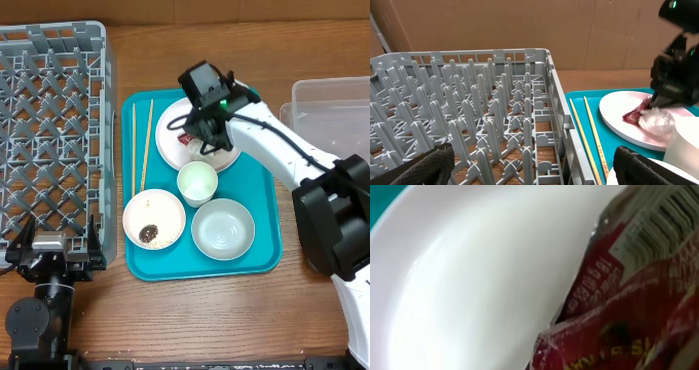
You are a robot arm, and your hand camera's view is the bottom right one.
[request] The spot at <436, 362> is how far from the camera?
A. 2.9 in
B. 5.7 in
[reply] B. 5.7 in
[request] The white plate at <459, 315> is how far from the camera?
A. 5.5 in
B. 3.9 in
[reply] A. 5.5 in
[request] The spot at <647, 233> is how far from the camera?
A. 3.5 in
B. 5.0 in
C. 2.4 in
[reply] A. 3.5 in
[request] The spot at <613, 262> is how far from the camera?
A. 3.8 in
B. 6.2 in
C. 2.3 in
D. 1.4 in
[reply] A. 3.8 in
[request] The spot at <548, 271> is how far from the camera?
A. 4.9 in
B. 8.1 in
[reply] A. 4.9 in
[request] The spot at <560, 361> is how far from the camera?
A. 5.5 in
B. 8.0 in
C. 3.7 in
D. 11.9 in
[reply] C. 3.7 in
